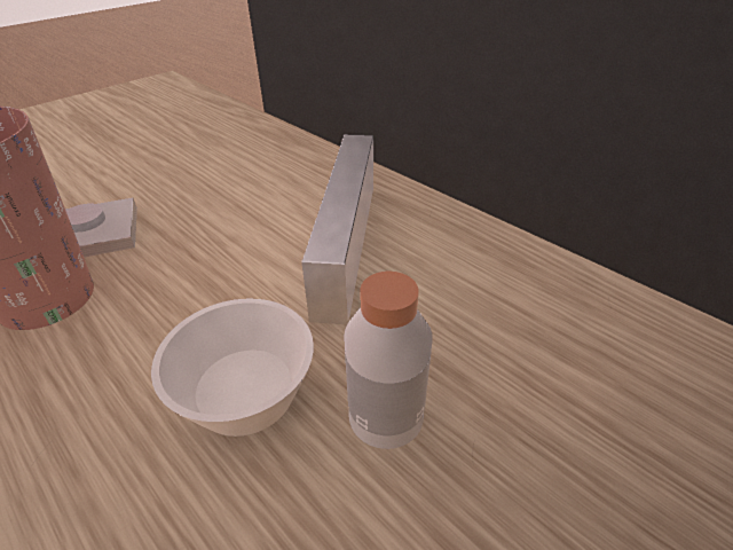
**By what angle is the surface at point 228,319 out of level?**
69°

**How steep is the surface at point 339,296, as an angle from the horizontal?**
90°

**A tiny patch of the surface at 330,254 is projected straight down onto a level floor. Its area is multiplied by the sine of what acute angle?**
90°

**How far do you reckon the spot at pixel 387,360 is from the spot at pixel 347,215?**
168 millimetres

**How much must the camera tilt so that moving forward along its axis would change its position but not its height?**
40°

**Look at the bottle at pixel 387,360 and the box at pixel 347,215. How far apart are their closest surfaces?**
62 millimetres

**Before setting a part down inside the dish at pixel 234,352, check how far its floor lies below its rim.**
35 millimetres

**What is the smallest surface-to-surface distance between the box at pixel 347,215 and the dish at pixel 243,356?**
27 millimetres

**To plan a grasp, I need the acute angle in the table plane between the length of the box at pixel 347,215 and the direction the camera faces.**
7°

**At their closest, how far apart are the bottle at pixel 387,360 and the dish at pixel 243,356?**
24 millimetres

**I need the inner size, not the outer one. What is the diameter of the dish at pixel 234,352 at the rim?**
91 millimetres

